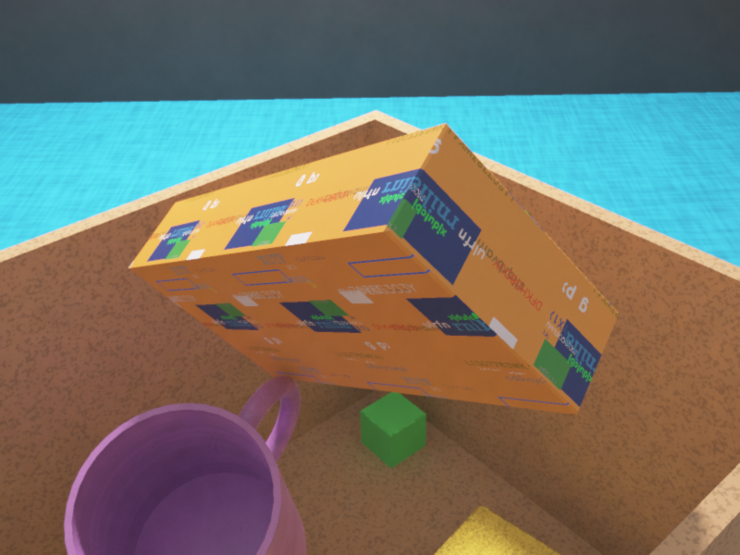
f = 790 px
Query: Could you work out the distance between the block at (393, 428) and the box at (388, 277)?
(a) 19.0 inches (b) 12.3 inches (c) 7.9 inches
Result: b
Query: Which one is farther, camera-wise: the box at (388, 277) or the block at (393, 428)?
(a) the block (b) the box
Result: a
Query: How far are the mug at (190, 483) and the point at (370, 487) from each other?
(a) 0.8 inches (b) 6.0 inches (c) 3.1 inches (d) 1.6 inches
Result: b
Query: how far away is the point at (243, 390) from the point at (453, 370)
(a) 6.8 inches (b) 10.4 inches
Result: b
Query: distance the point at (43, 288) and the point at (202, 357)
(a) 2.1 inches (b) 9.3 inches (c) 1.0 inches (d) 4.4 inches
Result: d
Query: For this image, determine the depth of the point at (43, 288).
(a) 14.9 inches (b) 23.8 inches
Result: a
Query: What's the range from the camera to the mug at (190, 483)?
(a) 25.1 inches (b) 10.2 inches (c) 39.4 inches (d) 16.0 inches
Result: d
